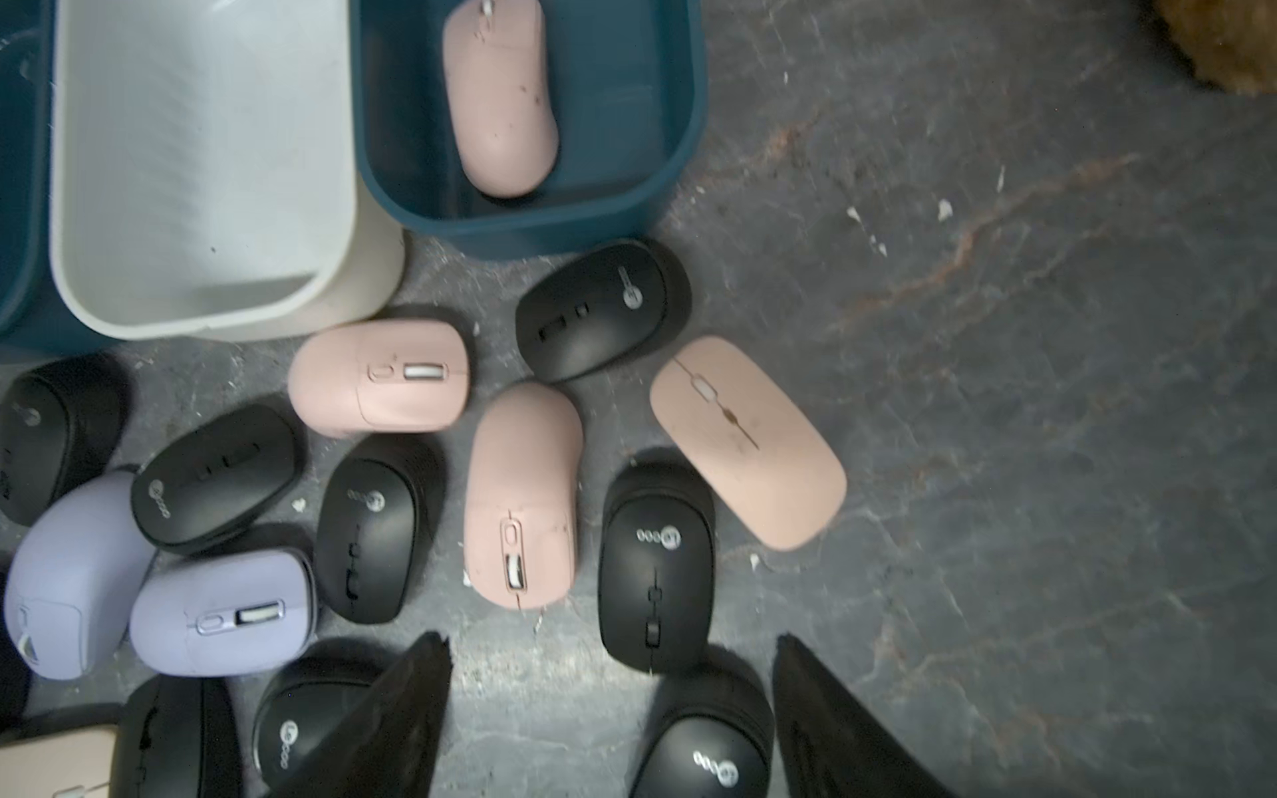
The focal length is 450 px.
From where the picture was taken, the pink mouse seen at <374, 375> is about 0.232 meters away.
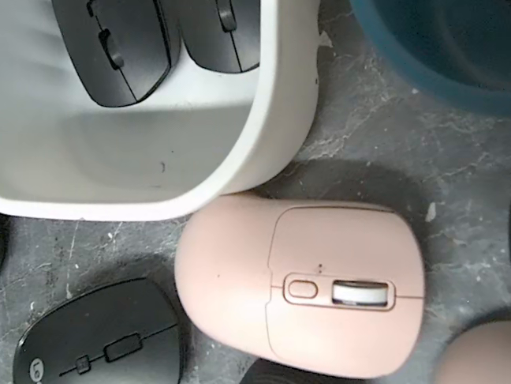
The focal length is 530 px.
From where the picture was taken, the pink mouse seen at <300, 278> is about 0.186 meters away.
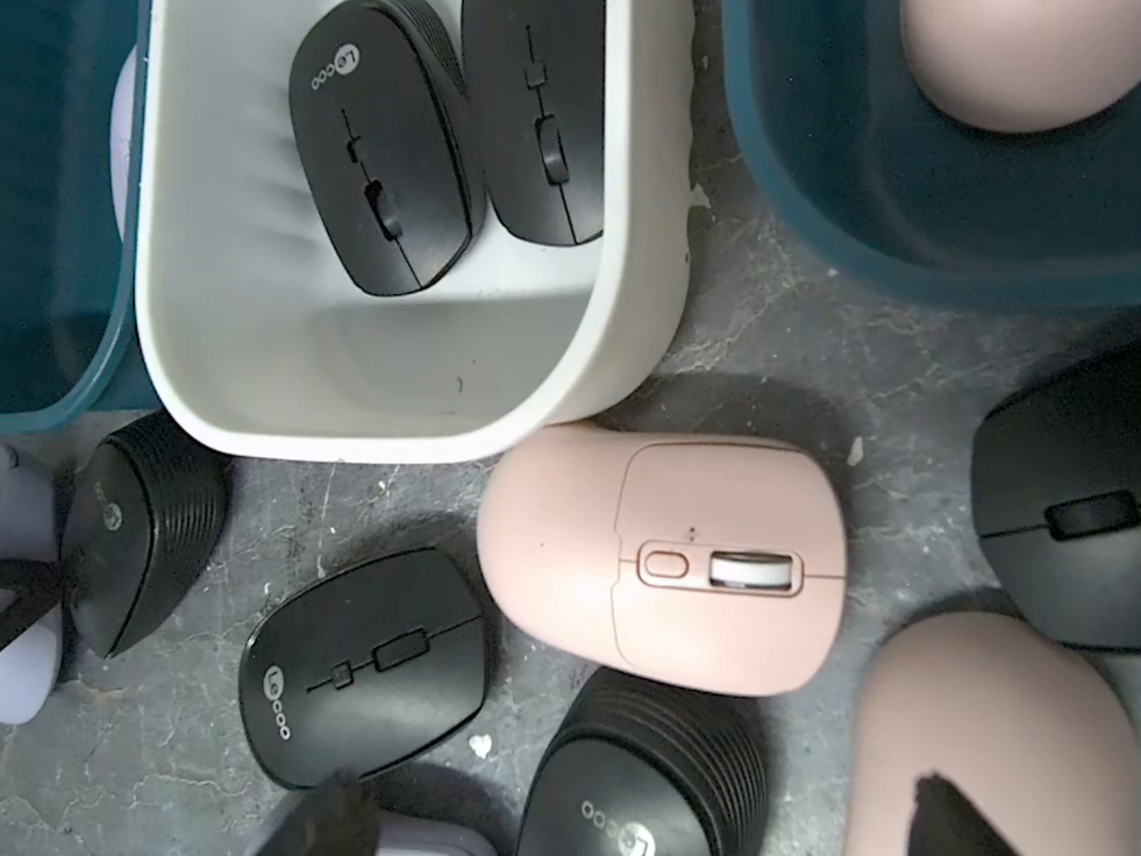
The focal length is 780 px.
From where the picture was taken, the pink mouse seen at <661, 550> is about 0.186 meters away.
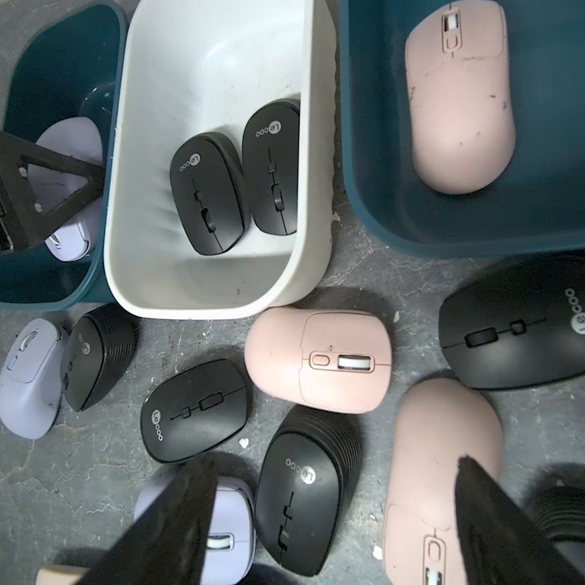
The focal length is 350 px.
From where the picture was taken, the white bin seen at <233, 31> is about 0.300 meters away.
